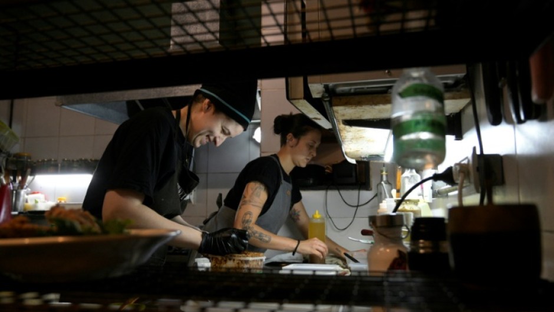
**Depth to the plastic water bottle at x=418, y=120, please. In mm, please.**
~911 millimetres

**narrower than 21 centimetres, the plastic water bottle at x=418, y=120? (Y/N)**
Y

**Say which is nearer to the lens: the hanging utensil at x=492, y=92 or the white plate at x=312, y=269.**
the hanging utensil

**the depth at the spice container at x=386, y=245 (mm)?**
~1230 millimetres

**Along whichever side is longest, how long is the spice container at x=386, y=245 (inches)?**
~5.5 inches

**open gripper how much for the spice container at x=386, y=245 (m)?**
~0.077 metres

